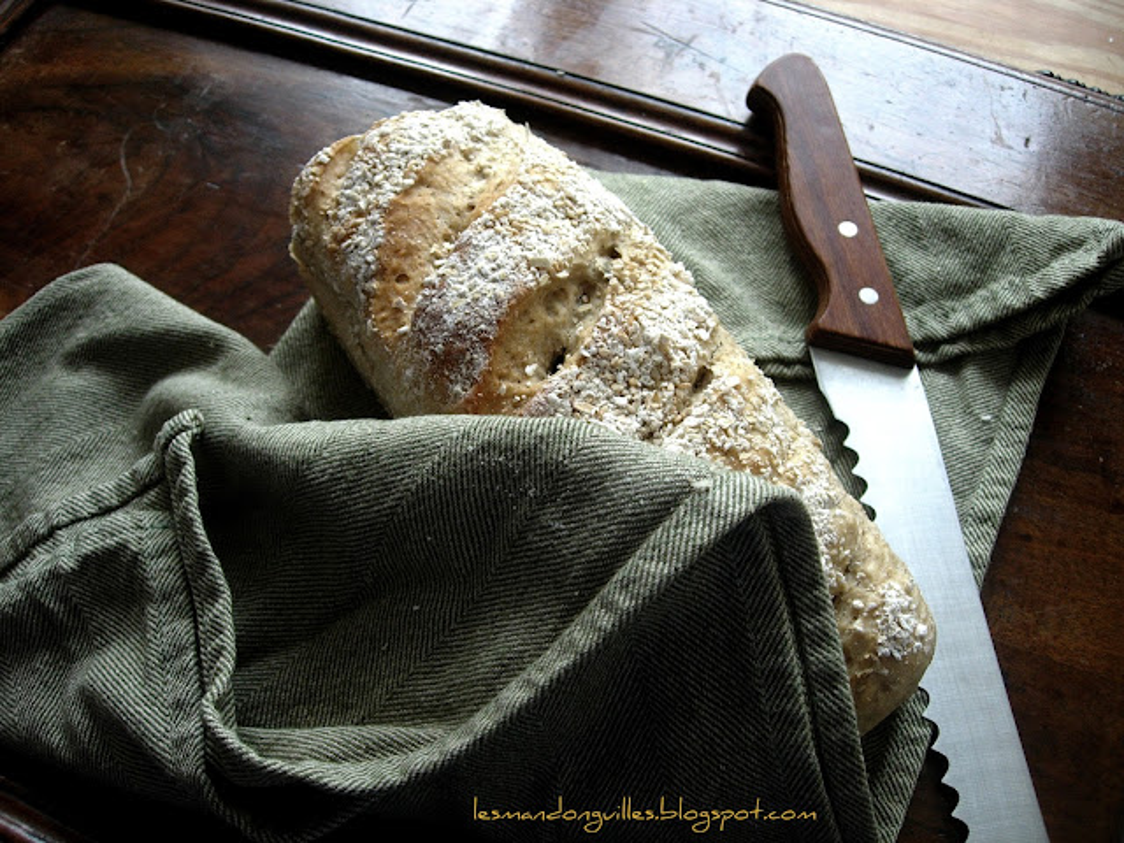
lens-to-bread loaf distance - 47.3 centimeters.
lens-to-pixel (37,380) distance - 51.7 centimeters.
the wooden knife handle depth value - 54.3 centimeters.
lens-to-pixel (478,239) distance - 47.7 centimeters.
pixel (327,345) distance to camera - 52.5 centimeters.
